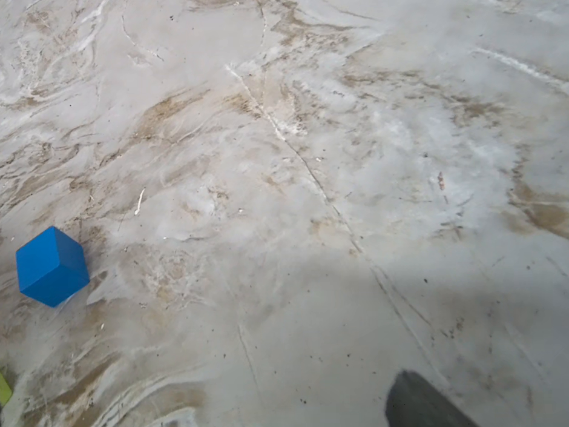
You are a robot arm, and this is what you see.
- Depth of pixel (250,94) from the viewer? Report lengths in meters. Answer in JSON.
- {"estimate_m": 0.282}
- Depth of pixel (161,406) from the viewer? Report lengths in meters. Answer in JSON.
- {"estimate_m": 0.206}
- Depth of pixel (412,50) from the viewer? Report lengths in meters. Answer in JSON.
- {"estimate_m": 0.265}
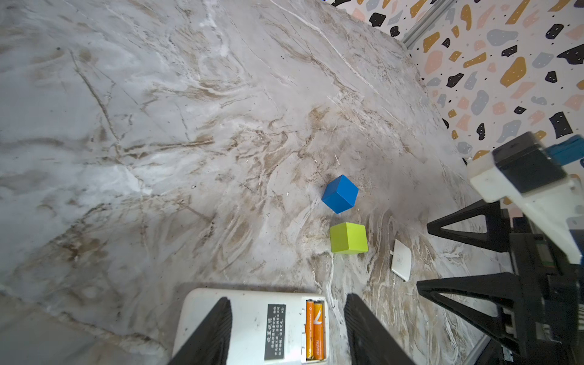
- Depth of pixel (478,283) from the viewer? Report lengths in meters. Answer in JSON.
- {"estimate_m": 0.175}
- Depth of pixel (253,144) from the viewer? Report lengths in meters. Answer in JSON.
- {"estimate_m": 0.249}
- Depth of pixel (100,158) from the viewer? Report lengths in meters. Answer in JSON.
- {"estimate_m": 0.170}
